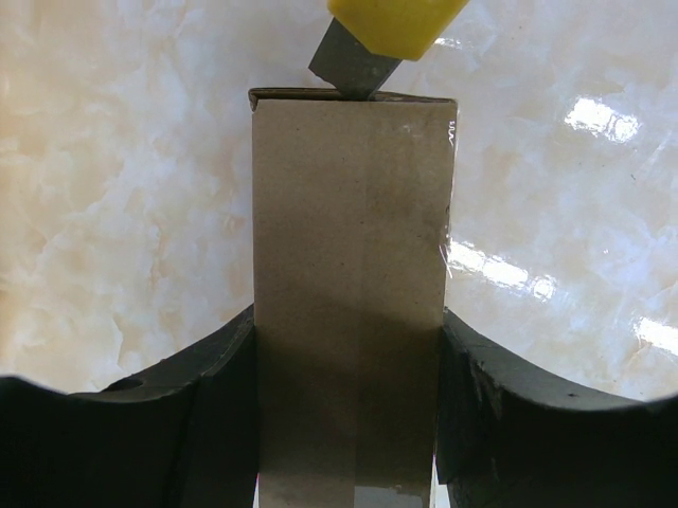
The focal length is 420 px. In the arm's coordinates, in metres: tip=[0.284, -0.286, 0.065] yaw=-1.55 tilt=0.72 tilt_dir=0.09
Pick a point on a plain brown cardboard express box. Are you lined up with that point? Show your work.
Plain brown cardboard express box: at (352, 177)
Going straight down, the gripper lands at: (347, 307)
Offset right in the image: about 0.005 m
Offset up in the image: about 0.045 m
Image right, in the arm's axes = (cos(yaw), sin(yaw)) = (cos(-1.55), sin(-1.55)) = (0.021, -1.000)
Image up, in the arm's axes = (-sin(yaw), cos(yaw)) = (1.000, 0.021)
Move = offset right * image right + offset up * image up = 0.005 * (0.021, -1.000) + 0.045 * (1.000, 0.021) = (0.045, -0.004) m
Target = tip + move = (0.284, -0.286) + (0.045, -0.004) = (0.329, -0.290) m
Length of the move = sqrt(0.045^2 + (-0.004)^2) = 0.045 m
Lined up (within 0.02 m)? 0.045 >= 0.02, so no
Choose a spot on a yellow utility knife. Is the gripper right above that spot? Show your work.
Yellow utility knife: at (373, 34)
Going straight down, the gripper lands at: (347, 307)
Offset right in the image: about 0.010 m
Offset up in the image: about 0.071 m
Image right, in the arm's axes = (cos(yaw), sin(yaw)) = (cos(-1.55), sin(-1.55)) = (0.021, -1.000)
Image up, in the arm's axes = (-sin(yaw), cos(yaw)) = (1.000, 0.021)
Move = offset right * image right + offset up * image up = 0.010 * (0.021, -1.000) + 0.071 * (1.000, 0.021) = (0.071, -0.009) m
Target = tip + move = (0.284, -0.286) + (0.071, -0.009) = (0.355, -0.295) m
Length of the move = sqrt(0.071^2 + (-0.009)^2) = 0.072 m
Lined up (within 0.02 m)? 0.072 >= 0.02, so no
